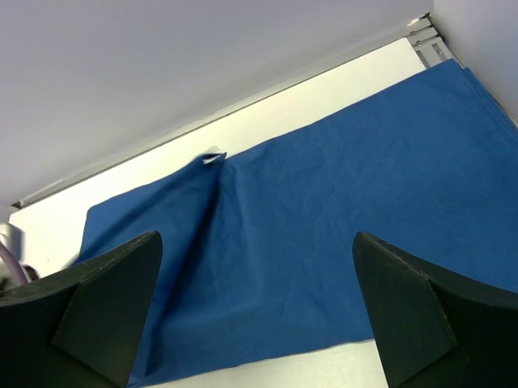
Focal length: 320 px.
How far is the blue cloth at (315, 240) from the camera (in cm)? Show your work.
Actual span ≈ 35.5 cm
Endpoints: (276, 138), (354, 340)
Span in pixels = √((354 - 276)² + (340 - 138)²) = 217 px
Depth = focal length × actual span / span in pixels = 320 × 35.5 / 217 = 52.4 cm
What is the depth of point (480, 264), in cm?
40.1
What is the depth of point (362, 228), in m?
0.480
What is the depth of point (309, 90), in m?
0.641
